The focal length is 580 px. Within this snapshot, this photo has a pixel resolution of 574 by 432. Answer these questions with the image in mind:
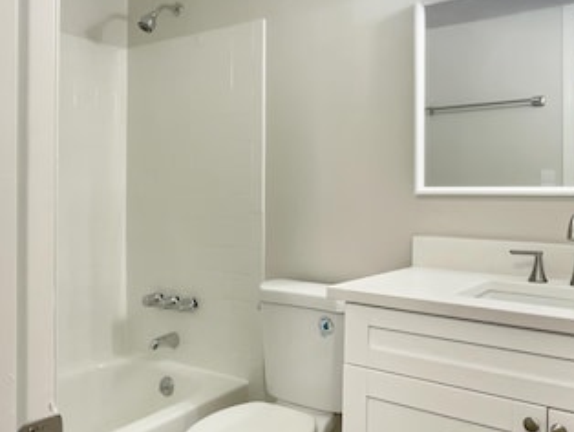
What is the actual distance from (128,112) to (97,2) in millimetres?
470

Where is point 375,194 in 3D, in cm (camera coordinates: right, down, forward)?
(31, -6, 206)

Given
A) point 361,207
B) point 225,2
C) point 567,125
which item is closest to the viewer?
point 567,125

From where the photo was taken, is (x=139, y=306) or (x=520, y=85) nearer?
(x=520, y=85)

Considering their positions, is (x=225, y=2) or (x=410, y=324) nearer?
(x=410, y=324)

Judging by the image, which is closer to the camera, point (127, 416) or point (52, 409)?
point (52, 409)

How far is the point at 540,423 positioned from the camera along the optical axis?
116 centimetres

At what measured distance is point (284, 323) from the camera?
1940 mm

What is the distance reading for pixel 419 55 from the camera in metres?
1.98

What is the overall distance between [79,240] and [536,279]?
6.11 ft

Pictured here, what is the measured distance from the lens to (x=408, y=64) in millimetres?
2025

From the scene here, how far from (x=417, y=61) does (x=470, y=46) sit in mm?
165

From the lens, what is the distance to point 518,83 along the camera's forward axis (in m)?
1.84

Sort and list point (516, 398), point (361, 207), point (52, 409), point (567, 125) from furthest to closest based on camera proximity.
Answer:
point (361, 207) > point (567, 125) > point (516, 398) > point (52, 409)

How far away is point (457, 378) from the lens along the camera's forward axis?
4.19 feet

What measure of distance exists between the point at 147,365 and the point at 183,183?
0.82m

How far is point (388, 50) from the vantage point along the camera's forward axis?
207 centimetres

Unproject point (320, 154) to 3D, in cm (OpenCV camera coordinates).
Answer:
(12, -21, 220)

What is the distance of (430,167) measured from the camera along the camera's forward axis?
1950 millimetres

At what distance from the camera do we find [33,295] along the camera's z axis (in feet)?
1.59

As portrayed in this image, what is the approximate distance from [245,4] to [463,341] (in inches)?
66.2

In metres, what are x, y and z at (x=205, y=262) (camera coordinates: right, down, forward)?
(-0.35, 0.21, 2.47)

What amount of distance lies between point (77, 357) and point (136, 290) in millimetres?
409
